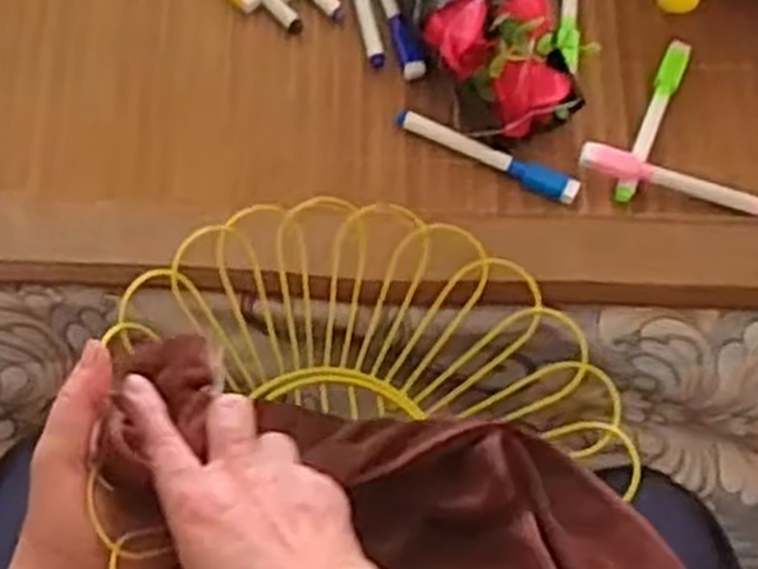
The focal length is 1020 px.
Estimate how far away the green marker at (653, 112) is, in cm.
61.0
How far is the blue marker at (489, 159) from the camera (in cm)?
60.4
